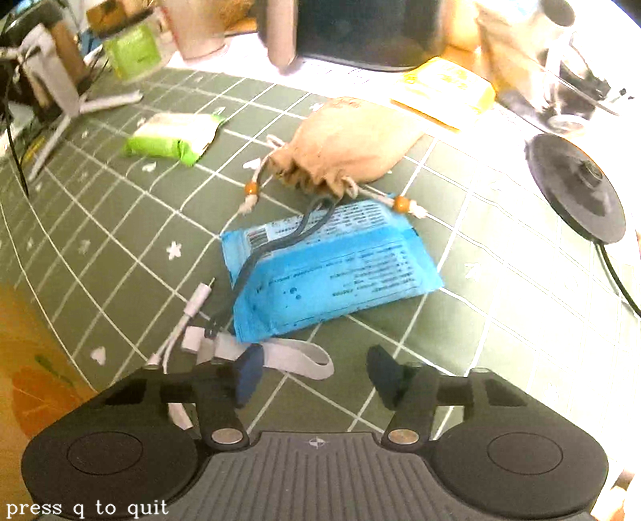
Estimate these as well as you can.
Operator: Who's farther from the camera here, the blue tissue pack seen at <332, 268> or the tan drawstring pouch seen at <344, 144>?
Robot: The tan drawstring pouch
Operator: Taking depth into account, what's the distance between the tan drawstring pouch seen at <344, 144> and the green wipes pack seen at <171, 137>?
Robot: 15.7 centimeters
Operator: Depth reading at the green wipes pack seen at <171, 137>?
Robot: 23.1 centimeters
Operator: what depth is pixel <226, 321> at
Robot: 18.2 centimeters
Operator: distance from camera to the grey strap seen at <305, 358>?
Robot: 17.1 centimeters
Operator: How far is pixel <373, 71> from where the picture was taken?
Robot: 30.2 centimeters
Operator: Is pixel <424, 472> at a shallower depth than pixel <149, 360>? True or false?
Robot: True
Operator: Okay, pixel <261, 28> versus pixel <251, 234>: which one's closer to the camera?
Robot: Pixel <251, 234>
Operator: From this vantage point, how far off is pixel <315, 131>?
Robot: 22.2 centimeters
